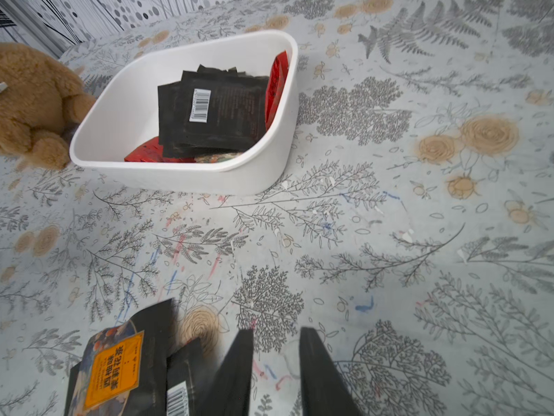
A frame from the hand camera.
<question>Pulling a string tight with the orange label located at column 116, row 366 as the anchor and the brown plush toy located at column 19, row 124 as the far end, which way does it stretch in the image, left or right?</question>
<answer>Left.</answer>
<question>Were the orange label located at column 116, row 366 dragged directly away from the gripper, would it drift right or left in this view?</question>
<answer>Left.</answer>
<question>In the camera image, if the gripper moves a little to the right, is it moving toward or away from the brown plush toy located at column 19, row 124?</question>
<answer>Away from.</answer>
